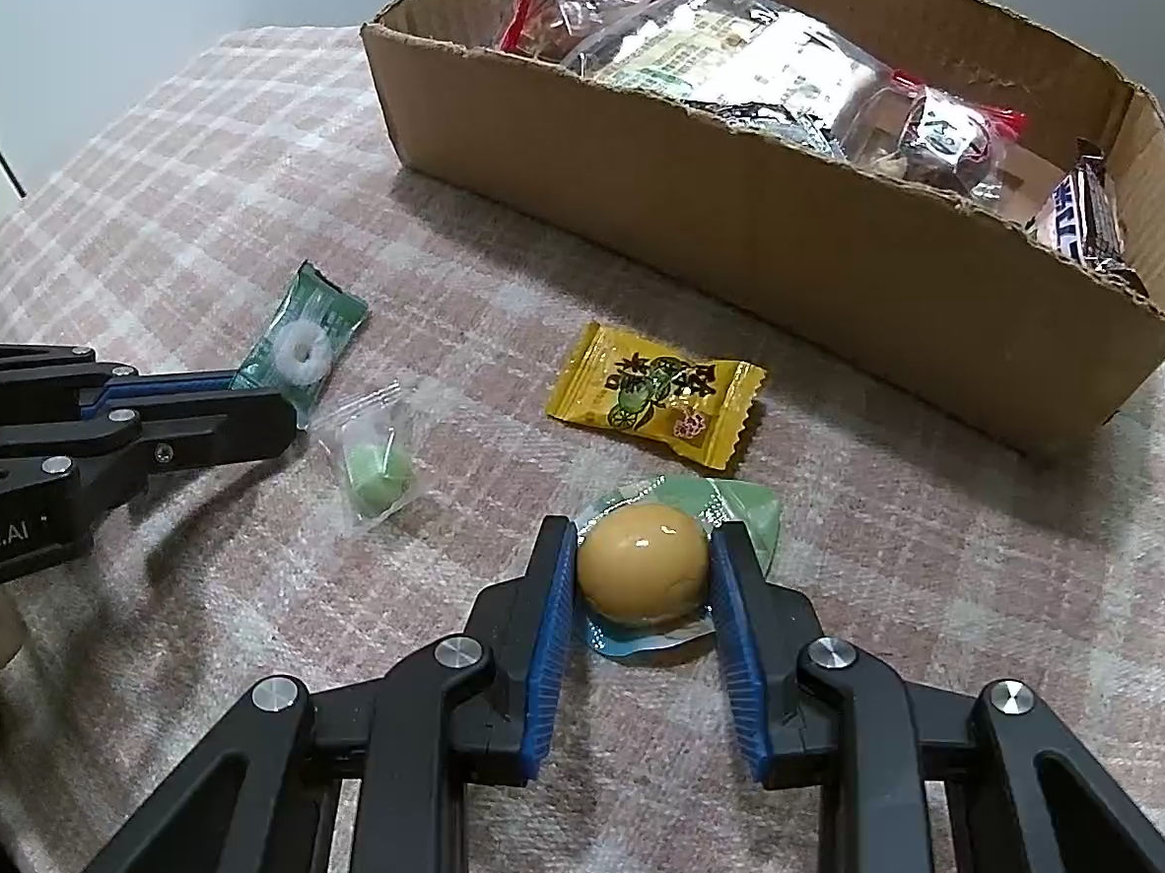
Q: Pulling the green snack bag located at <317, 318> toward the side edge of the photo it's farthest from: left or right?
A: right
Q: Ranking the objects by how close they appear to the image's bottom edge, closest first, does the small yellow snack packet located at <624, 380> rank above the yolk-coloured ball snack located at <646, 554>?
A: no
